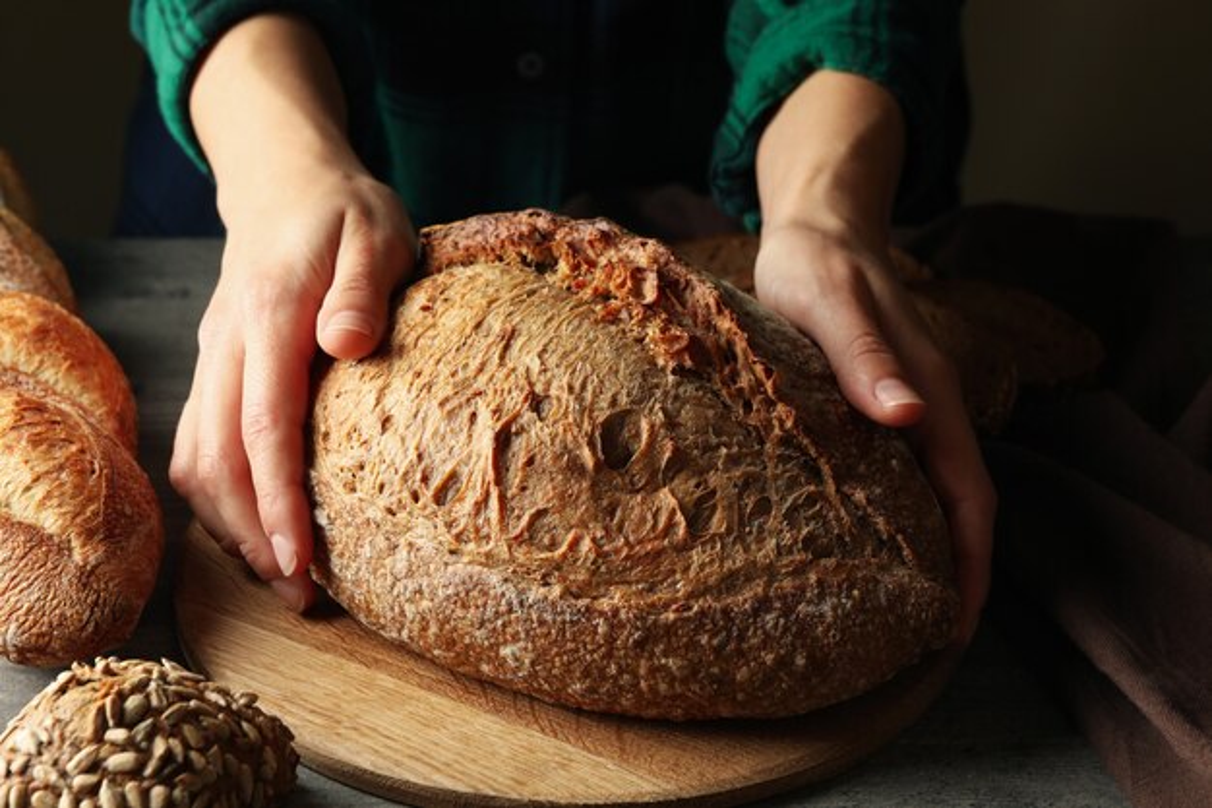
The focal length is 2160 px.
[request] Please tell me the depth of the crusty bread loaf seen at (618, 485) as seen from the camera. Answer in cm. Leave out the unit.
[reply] 61.8
